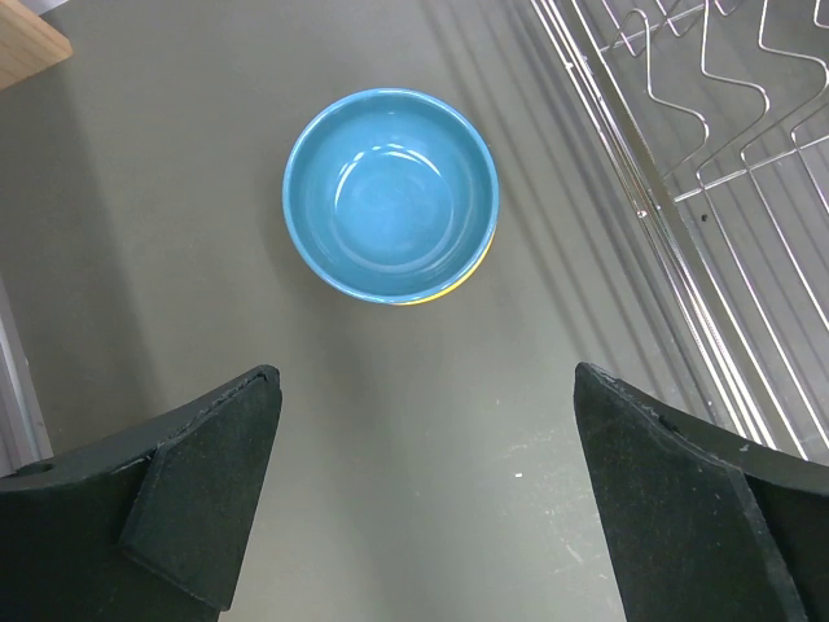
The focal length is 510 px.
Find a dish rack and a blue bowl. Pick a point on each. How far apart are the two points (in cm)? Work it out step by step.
Dish rack: at (704, 96), depth ~ 33.7 cm
Blue bowl: at (390, 187), depth ~ 31.3 cm
Offset across the image ~ 22.0 cm
Depth offset = 33.7 - 31.3 = 2.4 cm
Straight-line distance = sqrt(offset across the image**2 + depth offset**2) = sqrt(22.0**2 + 2.4**2) = 22.1 cm
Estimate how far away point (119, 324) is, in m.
0.377
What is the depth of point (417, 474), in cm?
34.0
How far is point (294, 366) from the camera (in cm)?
35.7
